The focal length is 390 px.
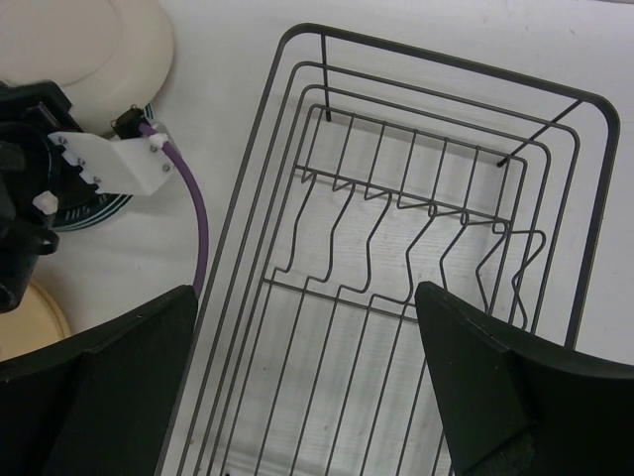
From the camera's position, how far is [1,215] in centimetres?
20.6

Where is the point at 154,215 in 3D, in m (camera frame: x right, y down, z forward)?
(-0.162, -0.025, 0.382)

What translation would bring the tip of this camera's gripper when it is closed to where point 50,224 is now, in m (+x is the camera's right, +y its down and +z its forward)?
(-0.180, -0.030, 0.117)

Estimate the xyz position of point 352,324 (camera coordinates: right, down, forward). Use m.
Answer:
(0.031, 0.079, 0.371)

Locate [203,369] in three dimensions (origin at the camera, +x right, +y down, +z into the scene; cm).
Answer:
(-11.0, 12.2, 37.1)

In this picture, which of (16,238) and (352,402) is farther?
(352,402)

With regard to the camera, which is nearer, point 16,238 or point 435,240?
point 16,238

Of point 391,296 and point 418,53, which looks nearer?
point 418,53

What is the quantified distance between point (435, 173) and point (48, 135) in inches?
12.64

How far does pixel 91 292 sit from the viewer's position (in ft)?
1.24

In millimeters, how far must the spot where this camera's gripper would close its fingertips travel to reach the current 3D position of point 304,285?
227

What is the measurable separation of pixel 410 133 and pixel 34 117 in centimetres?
31.0

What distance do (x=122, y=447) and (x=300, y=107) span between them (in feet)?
1.14

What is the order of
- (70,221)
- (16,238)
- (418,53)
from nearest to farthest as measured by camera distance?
(16,238), (418,53), (70,221)

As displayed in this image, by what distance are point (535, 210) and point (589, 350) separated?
0.14 meters

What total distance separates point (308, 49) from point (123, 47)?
0.18 meters

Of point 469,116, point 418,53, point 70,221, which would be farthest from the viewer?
point 469,116

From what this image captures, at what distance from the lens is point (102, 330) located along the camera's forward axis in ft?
0.32

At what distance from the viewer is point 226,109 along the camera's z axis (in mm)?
389

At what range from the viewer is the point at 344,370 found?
36.8cm

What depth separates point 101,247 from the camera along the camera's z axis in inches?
15.00

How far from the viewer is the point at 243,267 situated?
37.7 cm

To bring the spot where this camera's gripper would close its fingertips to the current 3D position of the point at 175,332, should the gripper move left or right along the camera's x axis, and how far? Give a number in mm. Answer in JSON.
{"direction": "left", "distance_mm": 41}

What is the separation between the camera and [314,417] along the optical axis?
36.5 centimetres

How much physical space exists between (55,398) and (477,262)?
0.36 meters

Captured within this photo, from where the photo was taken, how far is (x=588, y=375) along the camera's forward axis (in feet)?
0.19

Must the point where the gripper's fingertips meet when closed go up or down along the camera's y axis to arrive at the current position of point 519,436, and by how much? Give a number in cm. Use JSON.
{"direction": "down", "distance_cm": 1.7}
